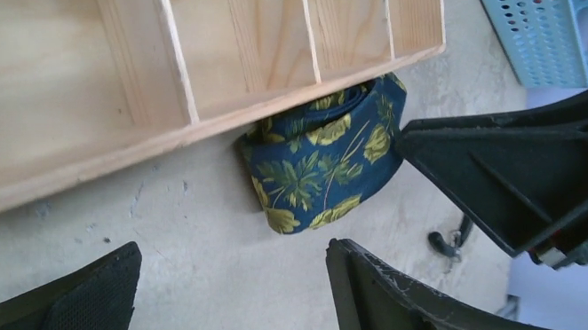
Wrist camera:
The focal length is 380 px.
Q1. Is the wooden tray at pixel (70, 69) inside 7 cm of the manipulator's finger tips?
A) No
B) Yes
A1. A

